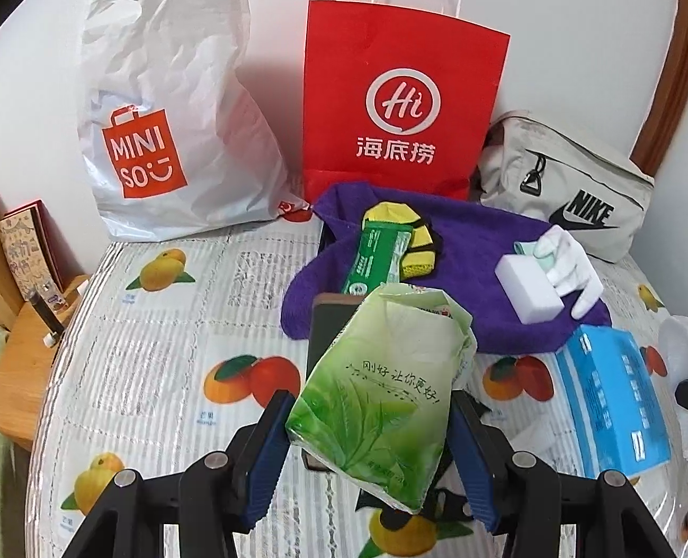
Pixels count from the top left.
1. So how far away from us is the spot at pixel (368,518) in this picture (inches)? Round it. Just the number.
7
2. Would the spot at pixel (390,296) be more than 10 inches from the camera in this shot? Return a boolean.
false
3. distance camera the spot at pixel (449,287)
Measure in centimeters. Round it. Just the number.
34
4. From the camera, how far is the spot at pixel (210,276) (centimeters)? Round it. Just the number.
33
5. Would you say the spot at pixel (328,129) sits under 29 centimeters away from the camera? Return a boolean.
false
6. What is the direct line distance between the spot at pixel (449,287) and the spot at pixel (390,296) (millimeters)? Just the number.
230
